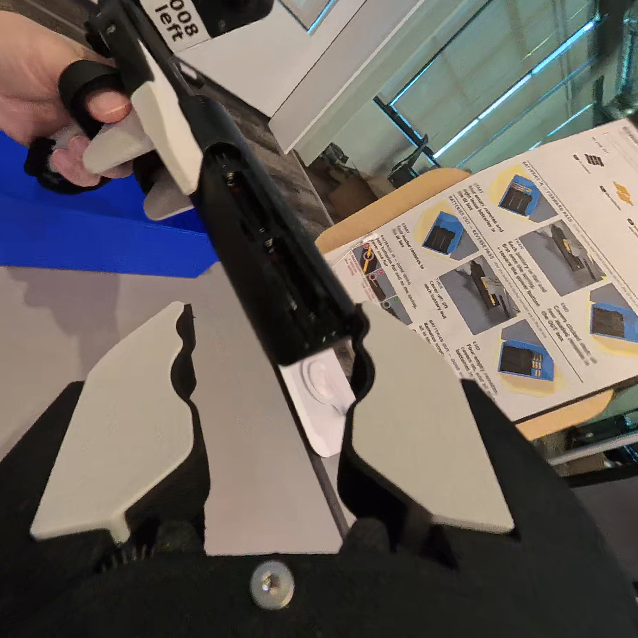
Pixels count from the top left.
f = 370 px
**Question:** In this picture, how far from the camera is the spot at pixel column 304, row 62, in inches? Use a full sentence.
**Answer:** Along the camera's viewing axis, the spot at pixel column 304, row 62 is 126.5 inches out.

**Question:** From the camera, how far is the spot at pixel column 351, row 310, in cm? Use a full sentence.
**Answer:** The distance from the camera to the spot at pixel column 351, row 310 is 15.1 centimetres.

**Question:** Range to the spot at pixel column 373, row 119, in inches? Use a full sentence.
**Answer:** Along the camera's viewing axis, the spot at pixel column 373, row 119 is 163.2 inches out.

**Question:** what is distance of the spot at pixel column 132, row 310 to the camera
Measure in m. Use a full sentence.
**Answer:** Seen from the camera, the spot at pixel column 132, row 310 lies at a depth of 0.414 metres.

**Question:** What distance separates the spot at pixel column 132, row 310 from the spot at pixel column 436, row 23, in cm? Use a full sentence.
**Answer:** As the crow flies, the spot at pixel column 132, row 310 to the spot at pixel column 436, row 23 is 367.7 centimetres.

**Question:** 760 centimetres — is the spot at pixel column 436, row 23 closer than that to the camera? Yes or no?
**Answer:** yes

